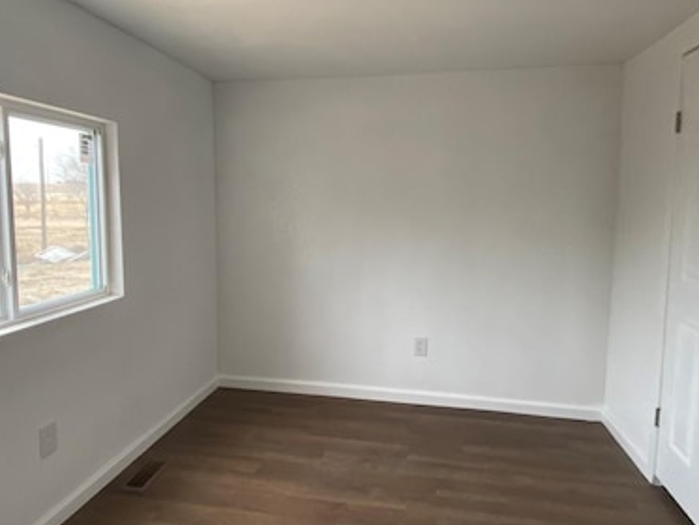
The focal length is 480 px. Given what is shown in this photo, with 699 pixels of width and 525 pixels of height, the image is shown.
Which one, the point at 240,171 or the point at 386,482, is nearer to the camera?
the point at 386,482

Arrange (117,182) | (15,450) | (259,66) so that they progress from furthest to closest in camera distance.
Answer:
(259,66)
(117,182)
(15,450)

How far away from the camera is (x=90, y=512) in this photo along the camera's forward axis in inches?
85.3

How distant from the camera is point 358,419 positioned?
3.18 m

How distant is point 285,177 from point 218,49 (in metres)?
1.00

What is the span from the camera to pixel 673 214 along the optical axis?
2365mm

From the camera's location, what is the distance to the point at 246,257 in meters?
3.52

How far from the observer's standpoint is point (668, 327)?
2416 millimetres

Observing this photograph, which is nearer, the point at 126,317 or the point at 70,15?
the point at 70,15

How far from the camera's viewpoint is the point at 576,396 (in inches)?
129

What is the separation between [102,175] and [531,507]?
263cm

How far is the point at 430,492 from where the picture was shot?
7.90ft

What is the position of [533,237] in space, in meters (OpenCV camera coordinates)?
(1.19, -0.17, 3.17)

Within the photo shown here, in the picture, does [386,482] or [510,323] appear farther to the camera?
[510,323]

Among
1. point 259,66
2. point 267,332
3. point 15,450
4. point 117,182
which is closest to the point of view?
point 15,450

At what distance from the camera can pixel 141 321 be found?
8.59 feet

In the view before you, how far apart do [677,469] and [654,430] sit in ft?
0.73

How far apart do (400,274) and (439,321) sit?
42cm

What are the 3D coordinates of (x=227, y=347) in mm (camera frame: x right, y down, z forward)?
(-942, 643, 3636)

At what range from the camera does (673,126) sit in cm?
236

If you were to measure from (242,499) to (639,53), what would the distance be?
319cm

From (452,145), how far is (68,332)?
8.11 ft

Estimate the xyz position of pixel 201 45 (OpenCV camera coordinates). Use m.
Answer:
(-0.83, -1.20, 2.57)
